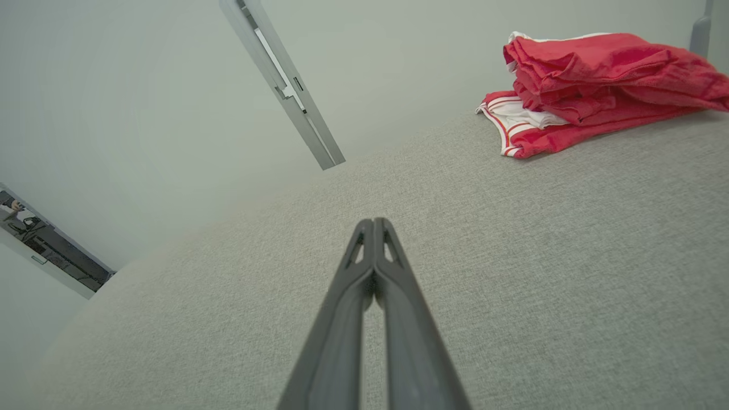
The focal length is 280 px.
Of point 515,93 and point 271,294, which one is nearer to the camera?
point 271,294

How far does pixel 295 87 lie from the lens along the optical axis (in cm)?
70.5

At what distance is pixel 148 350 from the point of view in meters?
0.310

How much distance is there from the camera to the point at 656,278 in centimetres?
16.0

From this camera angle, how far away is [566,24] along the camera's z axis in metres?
0.621

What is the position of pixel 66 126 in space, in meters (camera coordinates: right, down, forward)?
(-0.840, -0.218, 0.753)

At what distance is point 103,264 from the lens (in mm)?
1066

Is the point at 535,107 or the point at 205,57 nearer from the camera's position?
the point at 535,107

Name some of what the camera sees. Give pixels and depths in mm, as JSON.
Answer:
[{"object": "garment", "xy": [593, 85], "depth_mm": 250}]

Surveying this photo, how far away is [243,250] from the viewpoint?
385 millimetres

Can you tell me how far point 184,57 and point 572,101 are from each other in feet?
2.593

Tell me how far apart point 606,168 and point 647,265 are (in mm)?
100

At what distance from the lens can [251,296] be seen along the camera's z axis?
11.81 inches

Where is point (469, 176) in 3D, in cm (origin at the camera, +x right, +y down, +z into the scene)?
(11.1, -2.9, 29.9)

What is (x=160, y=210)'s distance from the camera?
3.024 ft

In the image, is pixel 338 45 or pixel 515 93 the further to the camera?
pixel 338 45

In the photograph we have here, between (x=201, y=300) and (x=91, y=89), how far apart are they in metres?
0.753

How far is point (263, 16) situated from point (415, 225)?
2.040ft
